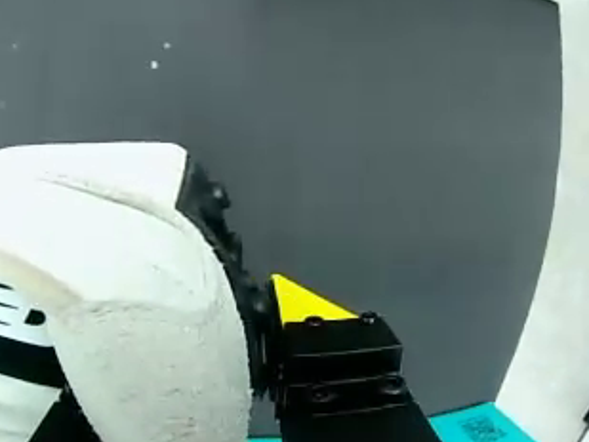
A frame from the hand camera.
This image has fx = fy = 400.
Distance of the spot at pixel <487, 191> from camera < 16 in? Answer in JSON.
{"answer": true}
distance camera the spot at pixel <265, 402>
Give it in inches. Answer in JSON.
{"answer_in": 12.0}
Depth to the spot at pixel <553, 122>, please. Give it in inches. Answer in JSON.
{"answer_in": 12.5}
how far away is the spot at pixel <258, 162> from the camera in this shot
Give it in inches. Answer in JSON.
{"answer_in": 10.1}
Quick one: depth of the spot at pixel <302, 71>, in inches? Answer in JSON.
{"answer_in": 9.8}
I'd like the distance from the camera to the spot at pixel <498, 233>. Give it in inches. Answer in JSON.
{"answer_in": 12.7}
